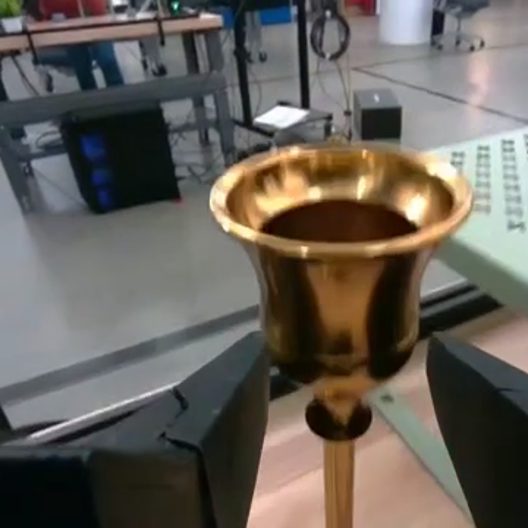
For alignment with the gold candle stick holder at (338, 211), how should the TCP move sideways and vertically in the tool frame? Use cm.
0.3 cm left, then 3.1 cm up
